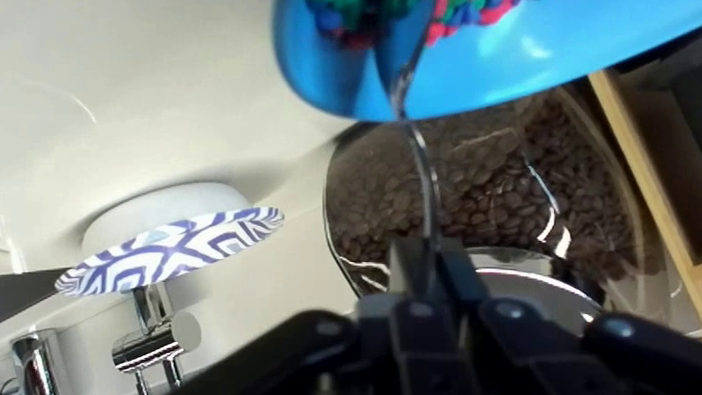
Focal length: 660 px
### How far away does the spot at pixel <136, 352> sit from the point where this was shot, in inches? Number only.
25.5

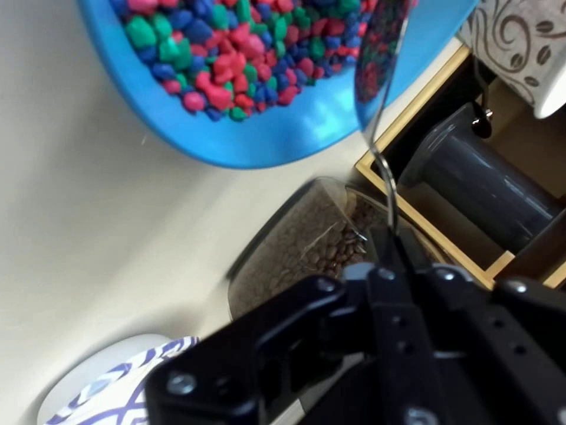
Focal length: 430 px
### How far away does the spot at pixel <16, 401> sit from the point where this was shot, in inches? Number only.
12.1

